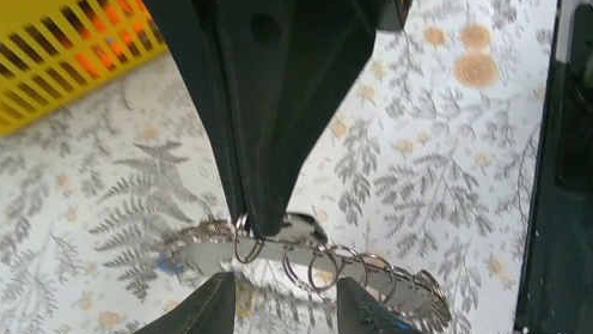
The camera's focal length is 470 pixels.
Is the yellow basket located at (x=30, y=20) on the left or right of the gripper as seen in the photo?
Left
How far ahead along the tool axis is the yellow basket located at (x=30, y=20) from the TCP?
11.4 in
